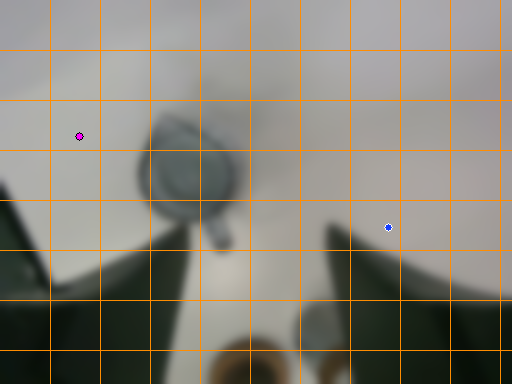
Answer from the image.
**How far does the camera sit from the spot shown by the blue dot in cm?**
39.1cm

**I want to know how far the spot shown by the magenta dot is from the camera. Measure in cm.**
33.0cm

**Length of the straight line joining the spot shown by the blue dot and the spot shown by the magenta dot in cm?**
37.2cm

